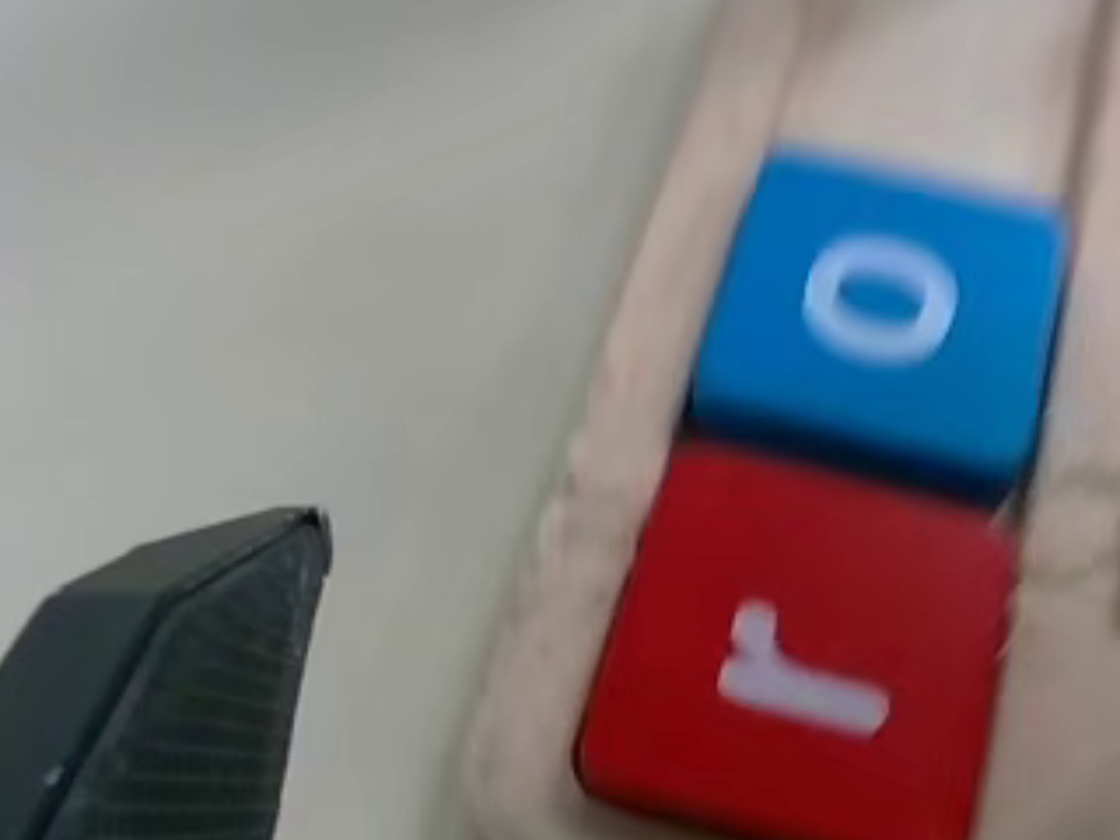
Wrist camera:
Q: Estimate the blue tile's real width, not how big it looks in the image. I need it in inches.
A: 1.1in
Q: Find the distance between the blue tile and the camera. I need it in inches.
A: 4.7in
